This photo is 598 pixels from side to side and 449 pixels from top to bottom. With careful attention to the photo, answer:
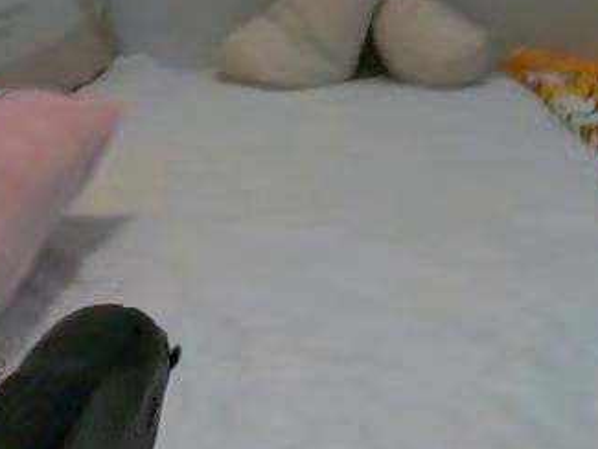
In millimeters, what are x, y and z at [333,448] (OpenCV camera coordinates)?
(20, 129, 423)

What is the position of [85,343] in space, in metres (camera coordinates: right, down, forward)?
(-0.025, 0.014, 0.088)

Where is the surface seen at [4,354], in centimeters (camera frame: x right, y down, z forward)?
(-19.4, 8.7, 50.8)

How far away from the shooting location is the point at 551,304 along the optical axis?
577mm

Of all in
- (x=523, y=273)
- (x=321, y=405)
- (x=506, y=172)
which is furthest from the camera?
(x=506, y=172)

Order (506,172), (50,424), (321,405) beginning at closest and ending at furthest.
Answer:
(50,424) < (321,405) < (506,172)

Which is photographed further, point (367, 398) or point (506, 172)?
point (506, 172)

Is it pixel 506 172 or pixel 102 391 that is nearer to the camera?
pixel 102 391

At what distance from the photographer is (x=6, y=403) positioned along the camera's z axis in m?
0.08

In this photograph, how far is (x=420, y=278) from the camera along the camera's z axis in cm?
62.0

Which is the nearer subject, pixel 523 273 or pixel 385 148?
pixel 523 273

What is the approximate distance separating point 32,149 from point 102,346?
1.667 ft

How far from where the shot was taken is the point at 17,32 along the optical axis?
1116mm

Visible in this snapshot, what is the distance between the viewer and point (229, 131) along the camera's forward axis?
101.5cm

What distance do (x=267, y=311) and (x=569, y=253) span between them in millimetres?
293

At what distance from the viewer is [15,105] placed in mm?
603

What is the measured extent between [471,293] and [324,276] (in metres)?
0.12

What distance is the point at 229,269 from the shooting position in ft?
2.09

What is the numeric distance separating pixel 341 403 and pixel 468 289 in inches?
7.45

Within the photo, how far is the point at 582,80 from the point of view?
1.31 metres

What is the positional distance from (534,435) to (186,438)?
0.20 metres

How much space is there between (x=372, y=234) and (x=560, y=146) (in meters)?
0.40

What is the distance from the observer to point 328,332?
53.8 cm
